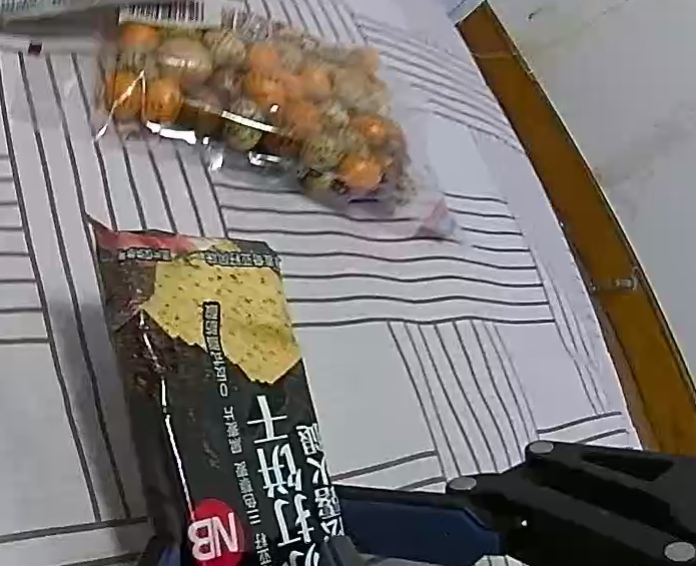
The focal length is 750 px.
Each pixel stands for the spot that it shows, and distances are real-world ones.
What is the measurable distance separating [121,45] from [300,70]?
76mm

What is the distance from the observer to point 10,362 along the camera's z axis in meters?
0.187

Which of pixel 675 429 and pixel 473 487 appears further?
pixel 675 429

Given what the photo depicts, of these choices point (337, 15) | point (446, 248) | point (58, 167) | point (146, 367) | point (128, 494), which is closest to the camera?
point (146, 367)

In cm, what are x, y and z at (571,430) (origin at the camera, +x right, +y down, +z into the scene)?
(10.9, 6.8, 34.5)

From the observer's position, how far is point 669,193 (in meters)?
1.470

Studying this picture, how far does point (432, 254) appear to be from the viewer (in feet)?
1.098

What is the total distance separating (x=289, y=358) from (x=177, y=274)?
3.5 centimetres

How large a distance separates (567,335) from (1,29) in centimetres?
30.8

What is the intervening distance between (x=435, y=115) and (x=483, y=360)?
0.515ft

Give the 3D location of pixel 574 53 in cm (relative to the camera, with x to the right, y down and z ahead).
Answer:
(52.8, -53.5, 161.9)

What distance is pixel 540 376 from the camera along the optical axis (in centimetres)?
34.8

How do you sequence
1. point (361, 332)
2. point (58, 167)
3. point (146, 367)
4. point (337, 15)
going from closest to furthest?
point (146, 367) < point (58, 167) < point (361, 332) < point (337, 15)

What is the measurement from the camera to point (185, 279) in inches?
6.96

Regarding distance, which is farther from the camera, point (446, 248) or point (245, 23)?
point (446, 248)

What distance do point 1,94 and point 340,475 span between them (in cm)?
17.4

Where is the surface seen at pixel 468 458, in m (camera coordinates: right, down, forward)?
(0.048, 0.067, 0.283)

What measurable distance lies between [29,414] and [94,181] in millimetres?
89

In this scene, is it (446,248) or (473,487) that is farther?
(446,248)

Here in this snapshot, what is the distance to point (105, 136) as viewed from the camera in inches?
9.96

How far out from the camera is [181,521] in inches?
6.00

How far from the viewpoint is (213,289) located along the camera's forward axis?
18.1cm

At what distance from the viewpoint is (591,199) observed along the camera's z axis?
5.201 feet
